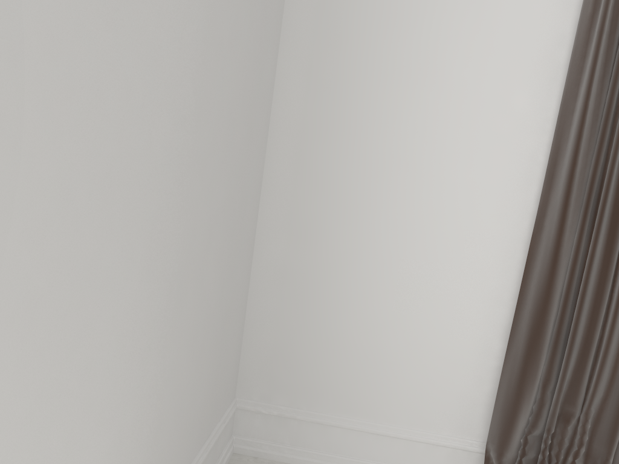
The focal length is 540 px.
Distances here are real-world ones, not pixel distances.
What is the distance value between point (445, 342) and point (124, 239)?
1.37m

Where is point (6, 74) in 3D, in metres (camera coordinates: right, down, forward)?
(-0.33, -0.17, 0.58)

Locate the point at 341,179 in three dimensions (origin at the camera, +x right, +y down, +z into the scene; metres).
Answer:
(0.12, -0.19, 1.96)

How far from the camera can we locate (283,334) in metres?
2.03

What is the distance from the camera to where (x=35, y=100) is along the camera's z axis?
0.64m

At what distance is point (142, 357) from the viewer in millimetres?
1084

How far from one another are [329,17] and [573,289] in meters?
1.26

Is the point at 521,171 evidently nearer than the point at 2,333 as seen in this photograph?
No

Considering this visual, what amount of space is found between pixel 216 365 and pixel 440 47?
1322mm

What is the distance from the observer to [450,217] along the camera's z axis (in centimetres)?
192

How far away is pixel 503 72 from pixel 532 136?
245 mm

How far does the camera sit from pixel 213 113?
131 cm

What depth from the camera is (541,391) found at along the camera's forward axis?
5.99 ft

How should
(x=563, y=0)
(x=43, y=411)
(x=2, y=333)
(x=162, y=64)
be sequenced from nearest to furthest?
(x=2, y=333)
(x=43, y=411)
(x=162, y=64)
(x=563, y=0)

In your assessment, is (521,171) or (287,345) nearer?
(521,171)

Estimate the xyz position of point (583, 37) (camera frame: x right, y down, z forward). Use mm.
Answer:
(903, -643, 1769)

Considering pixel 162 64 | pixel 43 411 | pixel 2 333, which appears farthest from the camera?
pixel 162 64

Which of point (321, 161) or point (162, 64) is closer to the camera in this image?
point (162, 64)

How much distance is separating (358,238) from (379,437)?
751mm

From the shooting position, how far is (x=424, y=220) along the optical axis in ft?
6.34

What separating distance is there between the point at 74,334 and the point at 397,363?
1.40 meters

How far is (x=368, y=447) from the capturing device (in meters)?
2.02

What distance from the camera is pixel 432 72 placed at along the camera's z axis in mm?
1889
